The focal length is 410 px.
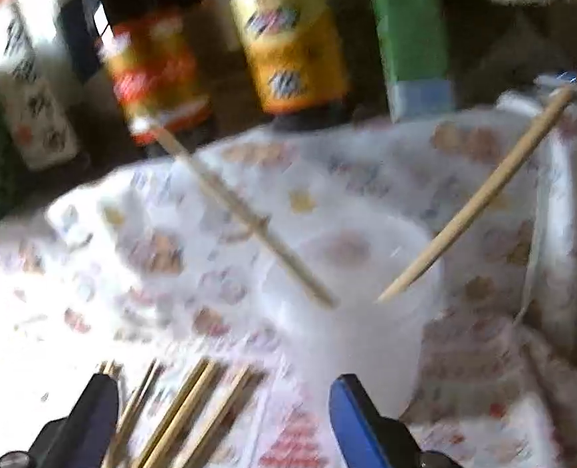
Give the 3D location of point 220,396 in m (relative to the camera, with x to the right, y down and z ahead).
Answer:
(-0.046, 0.114, 0.269)

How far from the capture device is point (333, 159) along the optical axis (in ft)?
0.804

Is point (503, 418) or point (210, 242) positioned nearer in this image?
point (503, 418)

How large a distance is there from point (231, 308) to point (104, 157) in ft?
0.522

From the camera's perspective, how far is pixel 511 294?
11.01 inches

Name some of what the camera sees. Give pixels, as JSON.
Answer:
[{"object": "clear cup", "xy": [352, 292]}]

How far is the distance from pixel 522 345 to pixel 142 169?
0.948 ft

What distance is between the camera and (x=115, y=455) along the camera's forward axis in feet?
0.754

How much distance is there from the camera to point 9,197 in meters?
0.287

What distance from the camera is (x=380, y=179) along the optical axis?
0.246 metres

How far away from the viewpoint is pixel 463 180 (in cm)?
24.2

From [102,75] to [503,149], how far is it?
29.4cm

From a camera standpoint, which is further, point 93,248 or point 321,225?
point 93,248

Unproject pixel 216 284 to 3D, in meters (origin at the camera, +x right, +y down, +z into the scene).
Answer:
(-0.054, 0.038, 0.303)

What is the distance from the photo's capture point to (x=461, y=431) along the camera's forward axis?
0.207 meters

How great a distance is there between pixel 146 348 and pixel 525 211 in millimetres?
321

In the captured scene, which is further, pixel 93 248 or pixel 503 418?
pixel 93 248

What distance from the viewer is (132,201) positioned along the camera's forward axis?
26.9 cm
